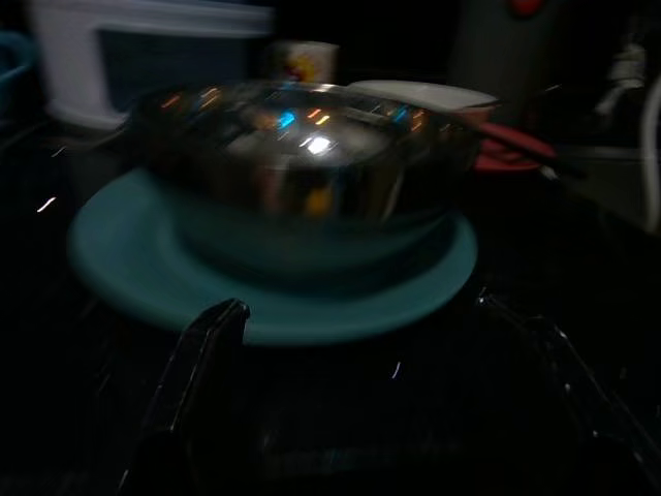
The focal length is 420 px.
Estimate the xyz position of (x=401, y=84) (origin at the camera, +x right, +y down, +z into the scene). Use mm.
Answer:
(78, -192, 499)

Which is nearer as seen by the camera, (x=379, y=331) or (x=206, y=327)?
(x=206, y=327)

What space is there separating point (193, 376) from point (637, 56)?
775 millimetres

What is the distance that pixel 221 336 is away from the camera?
85mm

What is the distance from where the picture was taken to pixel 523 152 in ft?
1.31

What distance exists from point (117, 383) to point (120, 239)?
0.08 meters

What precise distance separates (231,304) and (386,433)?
80 mm

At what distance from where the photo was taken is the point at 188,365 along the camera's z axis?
0.246 ft

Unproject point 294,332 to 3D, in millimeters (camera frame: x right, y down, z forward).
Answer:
(-15, 32, 151)

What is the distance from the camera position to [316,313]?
0.571 feet

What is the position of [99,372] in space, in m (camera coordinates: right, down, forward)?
(-0.087, 0.047, 0.151)

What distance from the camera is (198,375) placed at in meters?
0.07

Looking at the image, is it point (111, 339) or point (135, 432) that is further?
point (111, 339)

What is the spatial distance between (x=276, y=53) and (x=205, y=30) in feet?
0.53

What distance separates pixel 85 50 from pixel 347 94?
0.26 m

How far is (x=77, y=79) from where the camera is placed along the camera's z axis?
36.9 cm

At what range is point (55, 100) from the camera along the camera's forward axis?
0.40 m

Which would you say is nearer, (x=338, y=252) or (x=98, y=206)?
(x=338, y=252)

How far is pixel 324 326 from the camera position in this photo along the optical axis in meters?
0.15

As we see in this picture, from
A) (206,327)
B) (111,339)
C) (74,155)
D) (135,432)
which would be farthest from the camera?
(74,155)

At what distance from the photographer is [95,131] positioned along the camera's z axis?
1.265ft

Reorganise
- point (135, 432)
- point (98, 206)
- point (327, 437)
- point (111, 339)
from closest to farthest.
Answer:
point (135, 432), point (327, 437), point (111, 339), point (98, 206)

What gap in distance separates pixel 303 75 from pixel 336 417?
18.06 inches
